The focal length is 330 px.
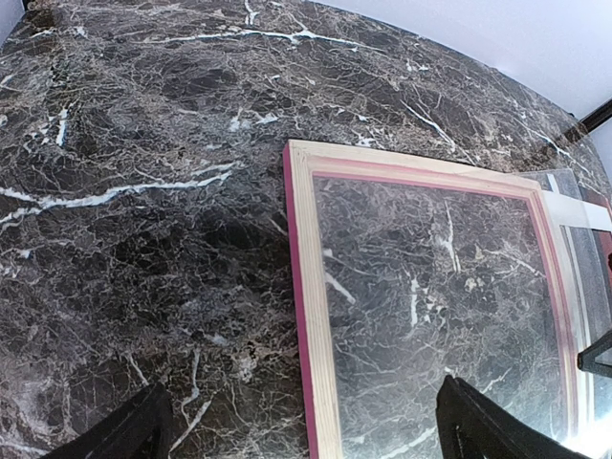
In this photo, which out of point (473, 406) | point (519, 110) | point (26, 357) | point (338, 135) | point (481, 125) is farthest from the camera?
point (519, 110)

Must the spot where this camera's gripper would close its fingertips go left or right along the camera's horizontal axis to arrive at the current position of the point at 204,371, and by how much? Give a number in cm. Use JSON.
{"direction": "left", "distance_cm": 6.1}

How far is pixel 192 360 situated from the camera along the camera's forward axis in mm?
187

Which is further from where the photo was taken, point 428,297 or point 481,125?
point 481,125

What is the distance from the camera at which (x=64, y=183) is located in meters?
0.199

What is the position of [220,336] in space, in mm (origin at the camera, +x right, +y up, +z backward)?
(-49, -67, -198)

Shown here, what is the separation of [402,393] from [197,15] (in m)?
0.411

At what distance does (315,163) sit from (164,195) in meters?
0.117

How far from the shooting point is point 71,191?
0.199 m

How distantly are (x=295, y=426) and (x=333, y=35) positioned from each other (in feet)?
1.289

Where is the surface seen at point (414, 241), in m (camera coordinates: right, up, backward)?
(0.099, -0.009, -0.267)

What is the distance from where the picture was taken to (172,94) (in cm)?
25.1

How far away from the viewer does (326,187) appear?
260 millimetres

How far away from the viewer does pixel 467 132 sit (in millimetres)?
351

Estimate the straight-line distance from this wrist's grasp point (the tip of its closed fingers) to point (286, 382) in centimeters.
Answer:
11.5

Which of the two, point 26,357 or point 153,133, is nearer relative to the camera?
point 26,357

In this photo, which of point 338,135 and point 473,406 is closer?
point 473,406

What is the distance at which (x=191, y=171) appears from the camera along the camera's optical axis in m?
0.232

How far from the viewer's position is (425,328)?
24.1 centimetres

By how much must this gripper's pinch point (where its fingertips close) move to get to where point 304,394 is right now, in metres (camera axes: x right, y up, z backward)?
(0.002, -0.053, -0.105)

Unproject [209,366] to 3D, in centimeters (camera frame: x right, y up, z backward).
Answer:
(-5.5, -8.5, -18.8)

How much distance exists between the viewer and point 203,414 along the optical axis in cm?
17.6

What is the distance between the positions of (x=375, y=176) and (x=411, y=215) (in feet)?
0.154

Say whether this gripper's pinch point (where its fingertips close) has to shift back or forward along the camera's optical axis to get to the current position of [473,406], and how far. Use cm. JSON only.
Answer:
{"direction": "back", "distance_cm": 2.3}

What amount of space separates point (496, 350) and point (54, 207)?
0.389 m

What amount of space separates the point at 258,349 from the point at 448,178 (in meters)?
0.236

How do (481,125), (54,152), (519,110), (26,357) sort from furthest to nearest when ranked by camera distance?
(519,110) > (481,125) > (54,152) > (26,357)
